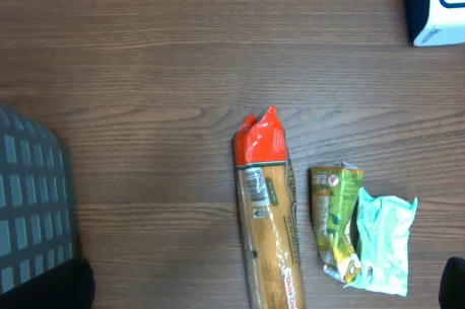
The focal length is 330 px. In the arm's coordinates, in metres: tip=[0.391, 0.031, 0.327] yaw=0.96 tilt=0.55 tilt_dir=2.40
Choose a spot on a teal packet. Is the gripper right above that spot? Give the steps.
Teal packet: pixel (385, 213)
Going straight down, the gripper lands at: (241, 210)
Error right in the picture ≈ 0.179 m
Error up in the picture ≈ -0.004 m
Picture right, in the arm's axes = (cos(yaw), sin(yaw)) = (cos(0.96), sin(0.96)) = (0.574, 0.819)
Picture up, in the arm's axes = (-sin(yaw), cos(yaw)) = (-0.819, 0.574)
Move = error right × picture right + error up × picture up = 0.179 × (0.574, 0.819) + (-0.004) × (-0.819, 0.574) = (0.106, 0.144) m
Target = tip + move = (0.391, 0.031) + (0.106, 0.144) = (0.497, 0.175) m
Distance to move = √(0.106² + 0.144²) = 0.179 m
Lined up (within 0.02 m)? 0.179 ≥ 0.02, so no
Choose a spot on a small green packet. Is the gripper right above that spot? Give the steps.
Small green packet: pixel (337, 179)
Going straight down, the gripper lands at: (241, 210)
Error right in the picture ≈ 0.109 m
Error up in the picture ≈ 0.036 m
Picture right, in the arm's axes = (cos(yaw), sin(yaw)) = (cos(0.96), sin(0.96)) = (0.574, 0.819)
Picture up, in the arm's axes = (-sin(yaw), cos(yaw)) = (-0.819, 0.574)
Move = error right × picture right + error up × picture up = 0.109 × (0.574, 0.819) + 0.036 × (-0.819, 0.574) = (0.033, 0.110) m
Target = tip + move = (0.391, 0.031) + (0.033, 0.110) = (0.424, 0.141) m
Distance to move = √(0.033² + 0.110²) = 0.115 m
Lined up (within 0.02 m)? 0.115 ≥ 0.02, so no
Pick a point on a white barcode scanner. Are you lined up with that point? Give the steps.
White barcode scanner: pixel (453, 1)
Going straight down, the gripper lands at: (241, 210)
Error right in the picture ≈ 0.251 m
Error up in the picture ≈ 0.253 m
Picture right, in the arm's axes = (cos(yaw), sin(yaw)) = (cos(0.96), sin(0.96)) = (0.574, 0.819)
Picture up, in the arm's axes = (-sin(yaw), cos(yaw)) = (-0.819, 0.574)
Move = error right × picture right + error up × picture up = 0.251 × (0.574, 0.819) + 0.253 × (-0.819, 0.574) = (-0.063, 0.351) m
Target = tip + move = (0.391, 0.031) + (-0.063, 0.351) = (0.328, 0.382) m
Distance to move = √((-0.063)² + 0.351²) = 0.357 m
Lined up (within 0.02 m)? 0.357 ≥ 0.02, so no
